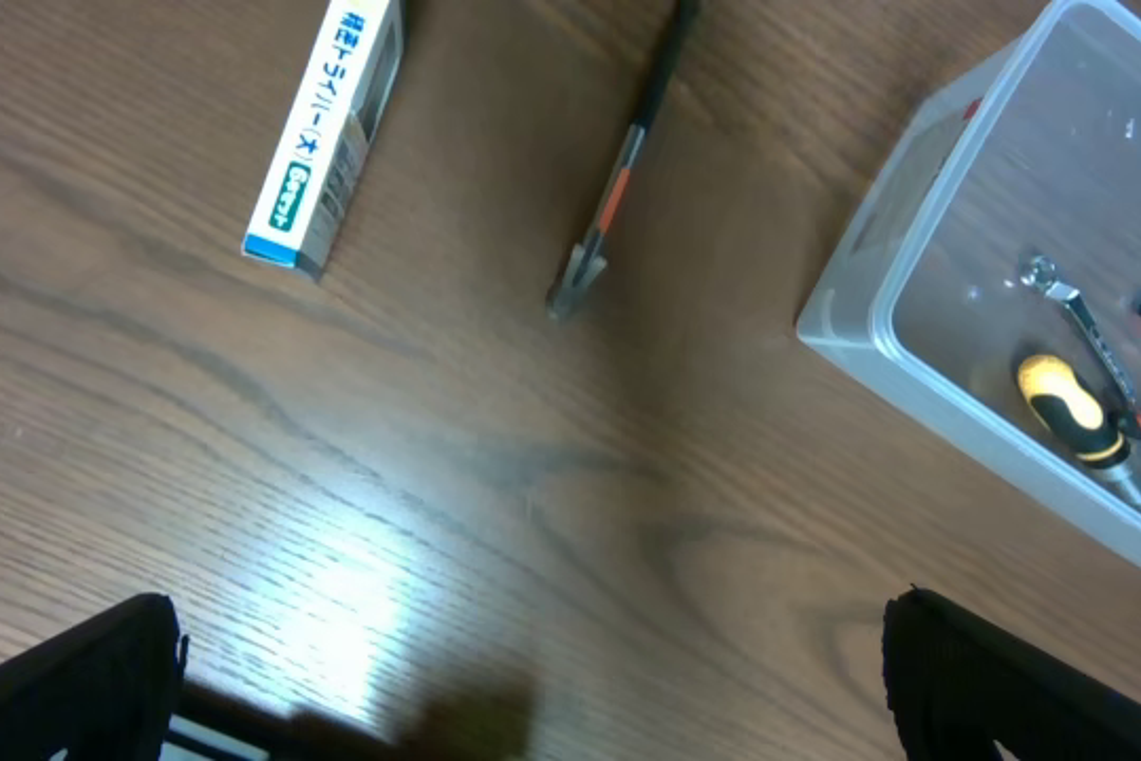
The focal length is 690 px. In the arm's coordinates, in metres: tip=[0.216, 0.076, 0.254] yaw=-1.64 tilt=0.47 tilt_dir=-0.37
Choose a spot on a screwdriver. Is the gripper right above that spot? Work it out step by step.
Screwdriver: pixel (1063, 404)
Where the gripper would land: (469, 442)
Gap right in the picture ≈ 0.330 m
Gap up in the picture ≈ 0.024 m
Picture right, in the arm's axes = (cos(yaw), sin(yaw)) = (cos(-1.64), sin(-1.64)) = (-0.069, -0.998)
Picture up, in the arm's axes = (-sin(yaw), cos(yaw)) = (0.998, -0.069)
Move = gap right × picture right + gap up × picture up = 0.330 × (-0.069, -0.998) + 0.024 × (0.998, -0.069) = (0.001, -0.331) m
Goal = tip + move = (0.216, 0.076) + (0.001, -0.331) = (0.217, -0.255) m
Distance to move = √(0.001² + (-0.331)²) = 0.331 m
Lined up (within 0.02 m)? 0.331 ≥ 0.02, so no
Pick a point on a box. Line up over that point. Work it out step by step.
Box: pixel (360, 43)
Where the gripper would land: (469, 442)
Gap right in the picture ≈ -0.049 m
Gap up in the picture ≈ 0.168 m
Picture right, in the arm's axes = (cos(yaw), sin(yaw)) = (cos(-1.64), sin(-1.64)) = (-0.069, -0.998)
Picture up, in the arm's axes = (-sin(yaw), cos(yaw)) = (0.998, -0.069)
Move = gap right × picture right + gap up × picture up = -0.049 × (-0.069, -0.998) + 0.168 × (0.998, -0.069) = (0.171, 0.037) m
Goal = tip + move = (0.216, 0.076) + (0.171, 0.037) = (0.387, 0.113) m
Distance to move = √(0.171² + 0.037²) = 0.175 m
Lined up before moving (within 0.02 m)? 0.175 ≥ 0.02, so no
